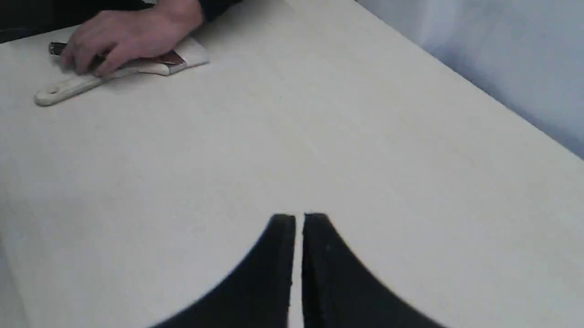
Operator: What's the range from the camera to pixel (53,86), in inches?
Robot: 21.5in.
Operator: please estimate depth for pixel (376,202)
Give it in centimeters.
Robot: 49.8cm.
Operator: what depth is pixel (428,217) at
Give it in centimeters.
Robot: 49.3cm.
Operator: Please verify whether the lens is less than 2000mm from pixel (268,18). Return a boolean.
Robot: True
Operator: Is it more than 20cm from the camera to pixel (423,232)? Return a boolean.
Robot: True
